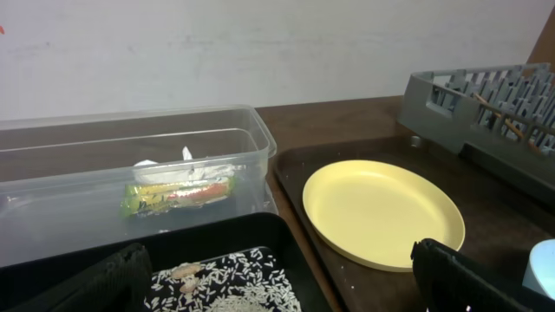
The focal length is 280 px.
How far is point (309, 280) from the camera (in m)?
0.234
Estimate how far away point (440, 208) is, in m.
0.345
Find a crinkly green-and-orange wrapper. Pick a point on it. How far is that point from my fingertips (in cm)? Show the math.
Where the fingertips would meet: at (277, 256), depth ≈ 9.5 cm
Crinkly green-and-orange wrapper: at (151, 199), depth ≈ 25.8 cm
Forward = object depth - fingertip depth = 25.8 - 9.5 = 16.3 cm
Right of the fingertips ≈ -11.8 cm
Down from the fingertips ≈ 0.6 cm
Distance = √(forward² + right² + down²) = √(16.3² + (-11.8)² + 0.6²) = 20.1 cm
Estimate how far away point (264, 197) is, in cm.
35.7
